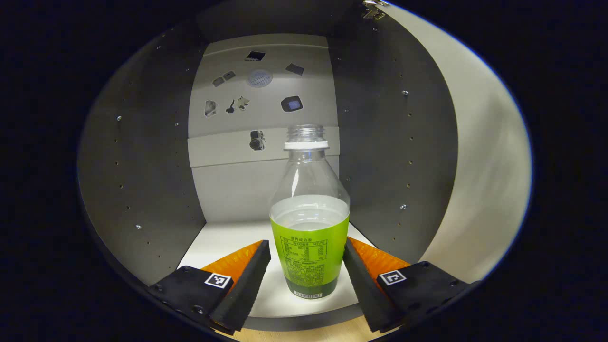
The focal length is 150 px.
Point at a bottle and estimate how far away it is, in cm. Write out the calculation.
Position in the image: (311, 200)
Edge pixels: (269, 209), (349, 214)
Size in the image = √((349 − 269)² + (214 − 209)²) = 80 px
True size ≈ 5.6 cm
Depth = focal length × true size / size in the image = 150 × 5.6 / 80 = 10.5 cm
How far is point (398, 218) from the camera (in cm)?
16.8
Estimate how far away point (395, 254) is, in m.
0.164
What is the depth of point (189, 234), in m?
0.221
